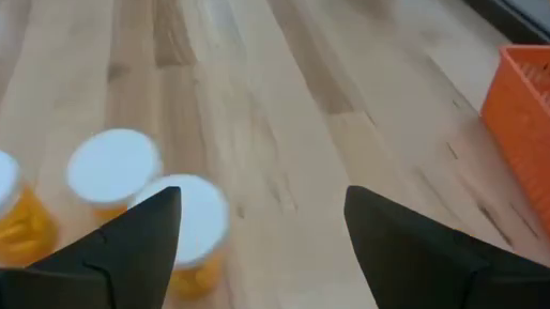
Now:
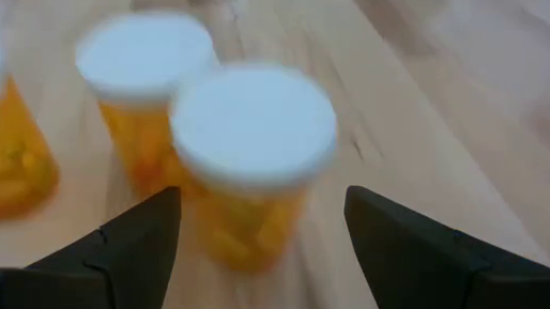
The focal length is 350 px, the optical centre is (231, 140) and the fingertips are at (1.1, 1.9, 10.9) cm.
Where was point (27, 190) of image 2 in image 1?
[36, 247]
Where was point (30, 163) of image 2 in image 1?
[37, 228]
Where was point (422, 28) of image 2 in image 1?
[345, 82]
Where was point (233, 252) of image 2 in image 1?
[181, 289]
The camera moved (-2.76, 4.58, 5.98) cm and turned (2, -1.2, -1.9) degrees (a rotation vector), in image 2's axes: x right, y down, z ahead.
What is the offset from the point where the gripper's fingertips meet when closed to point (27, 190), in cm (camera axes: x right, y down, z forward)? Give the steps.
In image 1: (36, 247)
Lens distortion: small
Without the rotation = (36, 247) rotated by (-2, 1.2, 1.9) degrees = (40, 253)
Disparity in y = 253 − 190 = 63 px
Pixels from centre = 253 − 140 = 113 px
Depth = (focal length × move down − pixels from centre × move ahead) / disparity = (350 × 4.58 − 113 × 5.98) / 63 = (1603 − 675.74) / 63 = 927.26 / 63 = 14.7 cm
Right of the camera = (x − centre x) × depth / focal length = (27 − 231) × 14.7 / 350 = -8.6 cm
Down from the camera = (y − centre y) × depth / focal length = (190 − 140) × 14.7 / 350 = 2.1 cm
Offset = (right, down, depth) − fingertips = (-8.6, 2.1, 14.7) − (1.1, 1.9, 10.9) = (-9.7, 0.2, 3.8) cm
Between the fingers? no
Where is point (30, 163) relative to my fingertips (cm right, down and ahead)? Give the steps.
In image 1: (37, 228)
Lens distortion: small
Without the rotation = (37, 228) rotated by (-2, 1.2, 1.9) degrees = (42, 234)
Disparity in y = 234 − 163 = 71 px
Pixels from centre = 234 − 140 = 94 px
Depth = (focal length × move down − pixels from centre × move ahead) / disparity = (350 × 4.58 − 94 × 5.98) / 71 = (1603 − 562.12) / 71 = 1040.88 / 71 = 14.7 cm
Right of the camera = (x − centre x) × depth / focal length = (30 − 231) × 14.7 / 350 = -8.4 cm
Down from the camera = (y − centre y) × depth / focal length = (163 − 140) × 14.7 / 350 = 1.0 cm
Offset = (right, down, depth) − fingertips = (-8.4, 1.0, 14.7) − (1.1, 1.9, 10.9) = (-9.5, -0.9, 3.8) cm
Between the fingers? no
